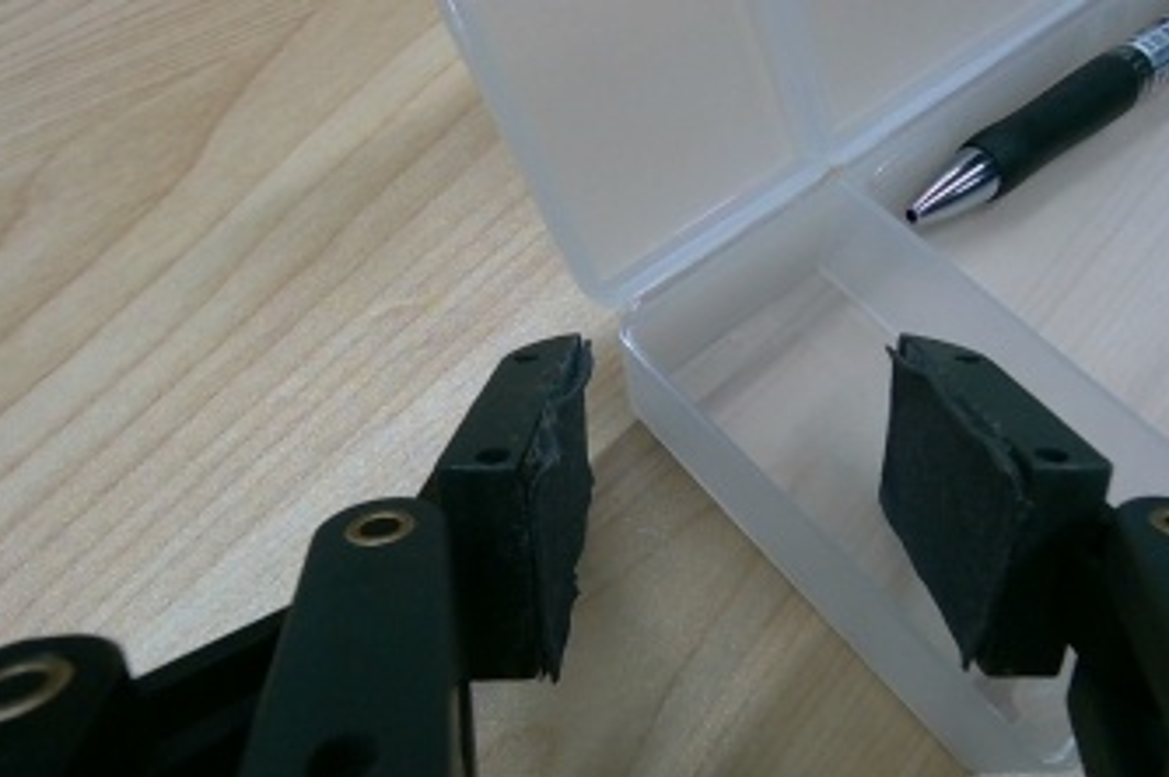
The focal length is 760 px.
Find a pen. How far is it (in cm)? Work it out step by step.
Position in the image: (1083, 92)
Endpoints: (1065, 78), (1098, 127)
Size in the image = √((1098 - 1065)² + (127 - 78)²) = 59 px
Actual size ≈ 1.1 cm
Depth = focal length × actual size / size in the image = 760 × 1.1 / 59 = 14.2 cm
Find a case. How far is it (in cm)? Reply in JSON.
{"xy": [789, 435], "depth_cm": 11.2}
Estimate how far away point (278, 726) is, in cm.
4.7
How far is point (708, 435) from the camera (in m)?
0.095
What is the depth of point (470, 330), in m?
0.119
